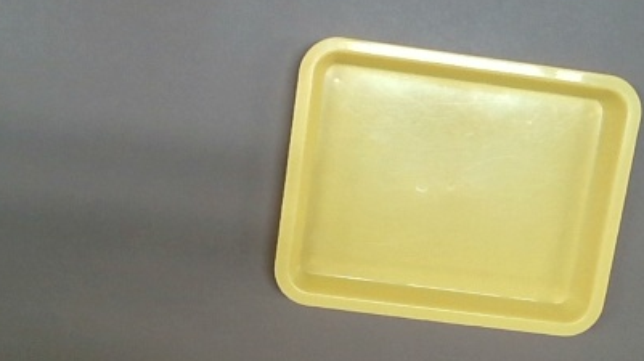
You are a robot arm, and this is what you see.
### I need the width of the yellow tray. Answer in inches. No need to be exact. Say it as you would aloud.
Thirteen inches.

### What's the distance to the yellow tray from the camera position (inches)? No need to be exact. Say it as you would aloud.
Twenty-five inches.

